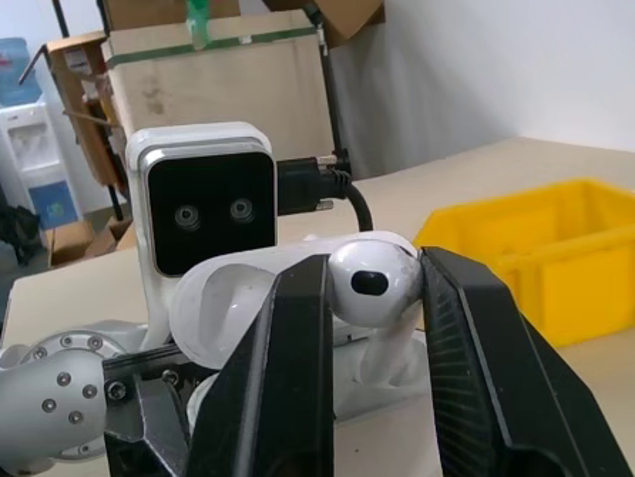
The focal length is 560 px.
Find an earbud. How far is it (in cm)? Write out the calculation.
Pixel: (375, 276)
Opposite edges: (375, 239), (375, 326)
Span in pixels = 326 - 239 = 87 px
Actual span ~ 1.5 cm
Depth = focal length * actual span / span in pixels = 560 * 1.5 / 87 = 9.7 cm
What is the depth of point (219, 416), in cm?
6.2
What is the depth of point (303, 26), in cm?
108.5
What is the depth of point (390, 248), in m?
0.100
